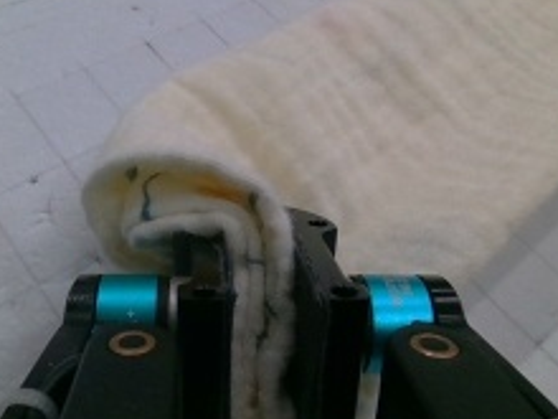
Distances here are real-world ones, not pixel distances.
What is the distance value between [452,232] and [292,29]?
0.07m

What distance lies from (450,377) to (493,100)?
12.0 centimetres

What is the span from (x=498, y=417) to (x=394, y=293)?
24 mm

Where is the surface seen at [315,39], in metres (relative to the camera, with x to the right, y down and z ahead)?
(0.009, -0.045, 0.152)

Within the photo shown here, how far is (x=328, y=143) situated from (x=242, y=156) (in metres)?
0.03

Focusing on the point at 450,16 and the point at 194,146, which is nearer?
the point at 194,146

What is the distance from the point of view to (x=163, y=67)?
14.8 centimetres

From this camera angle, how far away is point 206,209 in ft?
0.29

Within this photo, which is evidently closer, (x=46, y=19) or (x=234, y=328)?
(x=234, y=328)

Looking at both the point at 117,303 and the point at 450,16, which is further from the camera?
the point at 450,16

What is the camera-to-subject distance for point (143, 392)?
59mm

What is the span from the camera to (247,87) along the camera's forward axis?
0.12 m

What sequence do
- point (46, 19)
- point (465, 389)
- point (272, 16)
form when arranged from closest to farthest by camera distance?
point (465, 389), point (46, 19), point (272, 16)

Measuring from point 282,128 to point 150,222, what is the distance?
39mm

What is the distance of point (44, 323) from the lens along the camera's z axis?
0.10 m

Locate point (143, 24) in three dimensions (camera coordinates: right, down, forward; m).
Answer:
(-0.039, -0.053, 0.156)

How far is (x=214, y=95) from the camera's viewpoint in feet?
0.35

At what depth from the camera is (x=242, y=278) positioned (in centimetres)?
8.6

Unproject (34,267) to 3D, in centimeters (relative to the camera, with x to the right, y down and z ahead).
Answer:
(-5.1, 1.2, 10.8)

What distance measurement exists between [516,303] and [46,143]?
0.375 ft

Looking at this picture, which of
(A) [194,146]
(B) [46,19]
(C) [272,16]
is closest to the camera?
(A) [194,146]

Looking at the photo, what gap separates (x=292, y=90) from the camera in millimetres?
126

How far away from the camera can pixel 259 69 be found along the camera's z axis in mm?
124
